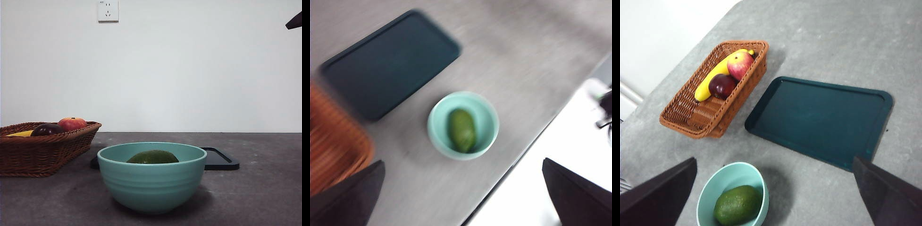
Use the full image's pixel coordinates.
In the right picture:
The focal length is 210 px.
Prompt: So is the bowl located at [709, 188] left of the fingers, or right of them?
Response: Left!

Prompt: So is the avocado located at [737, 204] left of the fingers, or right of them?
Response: Left!

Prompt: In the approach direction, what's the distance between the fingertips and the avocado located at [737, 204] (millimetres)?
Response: 148 mm in the pointing direction.

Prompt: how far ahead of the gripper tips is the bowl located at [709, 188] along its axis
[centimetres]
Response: 18.9 cm forward.

